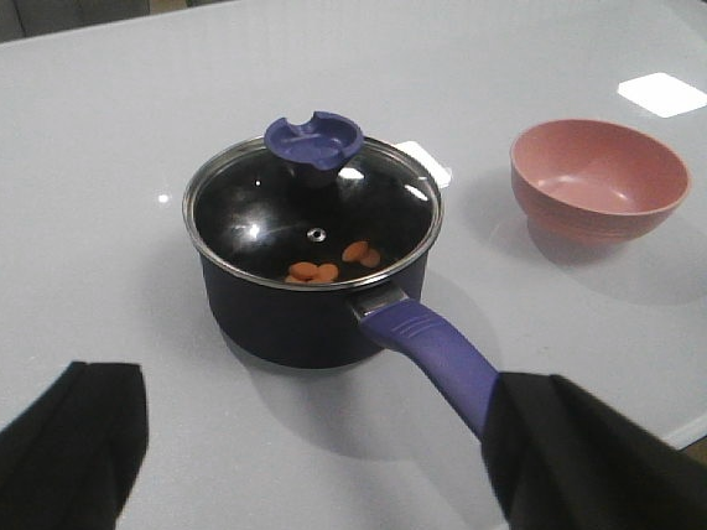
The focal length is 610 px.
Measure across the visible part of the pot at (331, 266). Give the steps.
Real size ≈ 17.1 cm
Edge pixels: (313, 367), (392, 147)
Apparent size = √((392 - 313)² + (367 - 147)²) = 234 px
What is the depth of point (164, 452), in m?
0.376
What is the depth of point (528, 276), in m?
0.479
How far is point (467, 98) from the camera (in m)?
0.687
